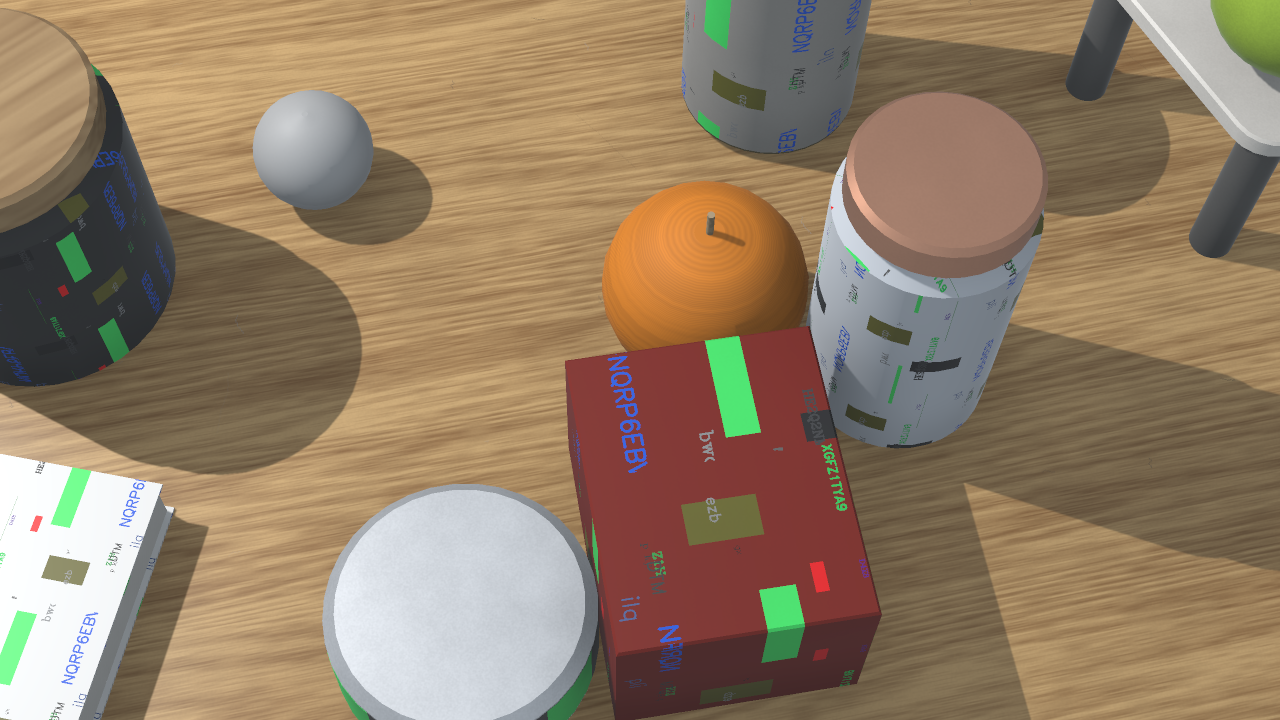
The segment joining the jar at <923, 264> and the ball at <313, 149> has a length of 23.0 cm.
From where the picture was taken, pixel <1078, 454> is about 62.3 cm away.
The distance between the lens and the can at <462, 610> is 55.4 cm.
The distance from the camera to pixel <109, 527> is 58.3 cm.
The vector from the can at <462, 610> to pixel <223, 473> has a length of 11.2 cm.
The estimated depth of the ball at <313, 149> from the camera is 63.3 cm.
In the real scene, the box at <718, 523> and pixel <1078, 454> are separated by 15.3 cm, point to point.
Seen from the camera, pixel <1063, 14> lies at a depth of 71.7 cm.
